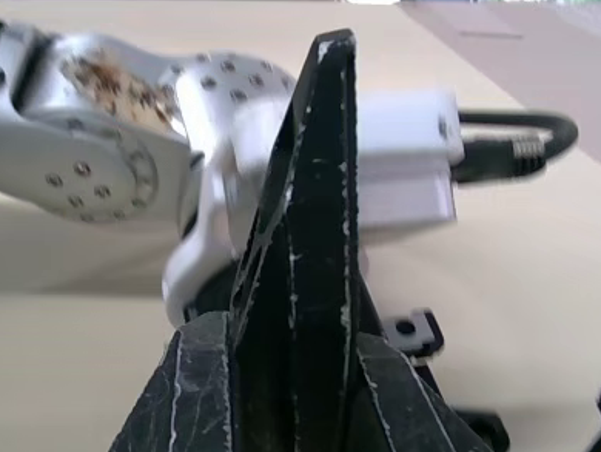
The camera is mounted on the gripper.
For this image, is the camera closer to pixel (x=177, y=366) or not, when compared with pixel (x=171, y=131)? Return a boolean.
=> true
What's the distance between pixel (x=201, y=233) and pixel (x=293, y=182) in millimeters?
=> 113
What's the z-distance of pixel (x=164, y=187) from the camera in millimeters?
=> 217
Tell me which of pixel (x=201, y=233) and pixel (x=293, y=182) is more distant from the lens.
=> pixel (x=201, y=233)
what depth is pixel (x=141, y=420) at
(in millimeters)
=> 64
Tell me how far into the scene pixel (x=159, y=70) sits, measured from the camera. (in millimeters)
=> 226
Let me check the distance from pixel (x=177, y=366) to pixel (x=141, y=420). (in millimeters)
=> 9
